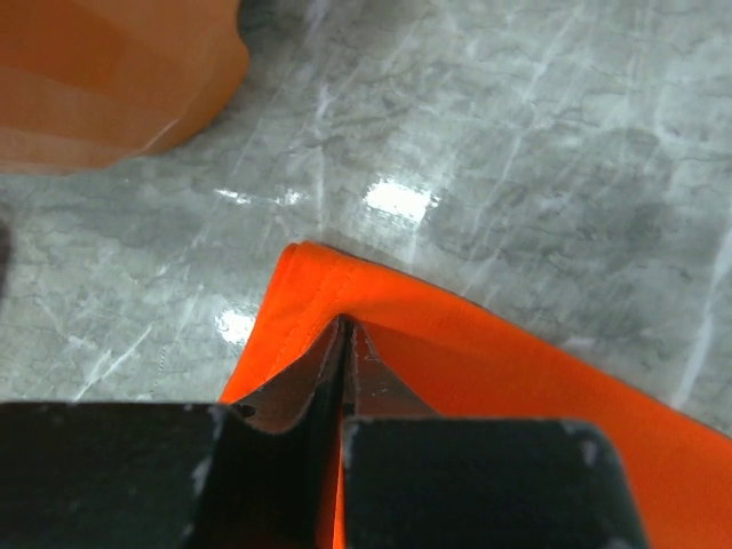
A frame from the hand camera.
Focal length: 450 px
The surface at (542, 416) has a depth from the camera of 14.0 centimeters.
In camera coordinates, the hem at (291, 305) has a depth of 15.7 centimeters.
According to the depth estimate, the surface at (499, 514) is 2.9 centimeters from the camera.
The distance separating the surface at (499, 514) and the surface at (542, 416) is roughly 12.3 centimeters.
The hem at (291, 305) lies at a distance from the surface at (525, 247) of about 8.0 centimeters.
